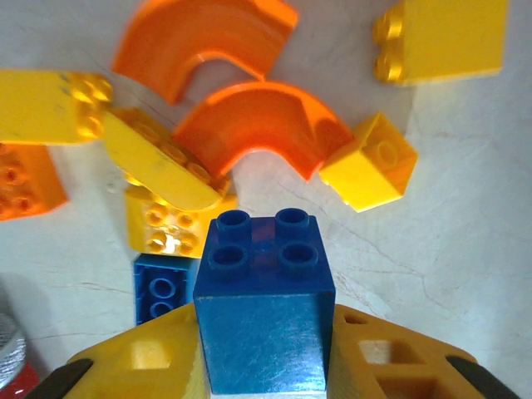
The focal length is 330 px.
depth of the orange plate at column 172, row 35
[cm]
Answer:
14.5 cm.
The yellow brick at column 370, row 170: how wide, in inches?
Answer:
1.7 in.
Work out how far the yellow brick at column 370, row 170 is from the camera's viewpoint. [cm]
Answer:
14.7 cm.
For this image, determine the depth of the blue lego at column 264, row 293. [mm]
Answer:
71 mm.
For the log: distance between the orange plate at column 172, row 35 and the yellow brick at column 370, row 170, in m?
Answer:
0.108 m.
